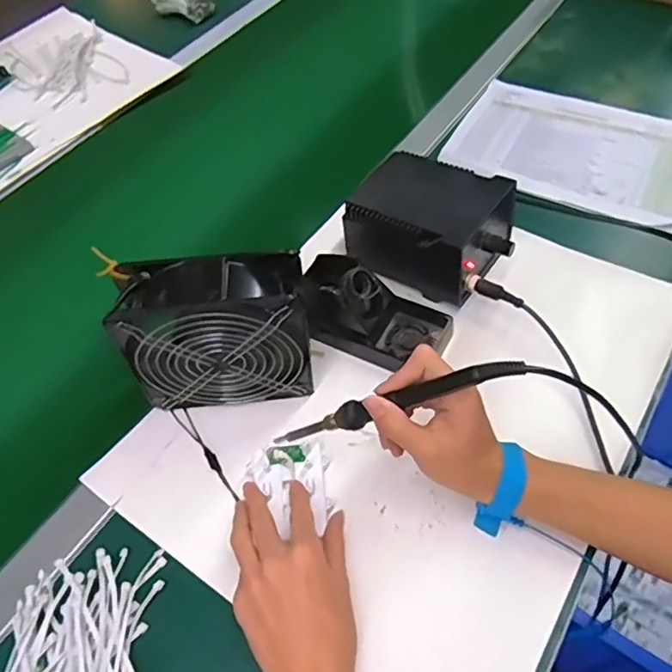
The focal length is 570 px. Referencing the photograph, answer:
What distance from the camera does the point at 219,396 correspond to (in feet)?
1.69

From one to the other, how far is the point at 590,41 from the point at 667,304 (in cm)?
47.1

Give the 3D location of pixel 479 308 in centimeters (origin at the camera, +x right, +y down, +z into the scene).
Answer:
(14.4, -2.7, 58.0)

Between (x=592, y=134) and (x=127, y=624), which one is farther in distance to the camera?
(x=592, y=134)

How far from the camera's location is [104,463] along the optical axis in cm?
50.6

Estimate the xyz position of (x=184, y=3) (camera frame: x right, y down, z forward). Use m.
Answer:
(-0.249, -0.547, 0.944)

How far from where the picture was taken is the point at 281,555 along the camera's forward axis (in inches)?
15.62

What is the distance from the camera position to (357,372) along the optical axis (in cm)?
56.1

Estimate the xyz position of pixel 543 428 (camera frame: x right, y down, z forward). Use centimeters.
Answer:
(18.1, 8.1, 50.1)

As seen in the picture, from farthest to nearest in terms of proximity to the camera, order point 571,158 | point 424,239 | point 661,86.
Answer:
point 661,86
point 571,158
point 424,239

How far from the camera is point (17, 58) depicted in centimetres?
93.5

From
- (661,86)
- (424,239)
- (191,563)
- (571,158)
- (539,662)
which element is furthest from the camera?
(661,86)

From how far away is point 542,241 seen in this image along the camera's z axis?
63.1 centimetres

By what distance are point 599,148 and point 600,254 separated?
18.5 centimetres

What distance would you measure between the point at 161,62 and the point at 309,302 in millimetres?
581

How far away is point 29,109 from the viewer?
33.06 inches

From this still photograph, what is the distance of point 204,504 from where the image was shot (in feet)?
1.60

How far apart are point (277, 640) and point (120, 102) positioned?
2.498ft

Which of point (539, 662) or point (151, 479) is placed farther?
point (151, 479)

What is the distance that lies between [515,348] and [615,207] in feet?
0.72

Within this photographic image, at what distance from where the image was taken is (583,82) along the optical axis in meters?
0.78

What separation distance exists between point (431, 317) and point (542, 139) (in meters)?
0.33
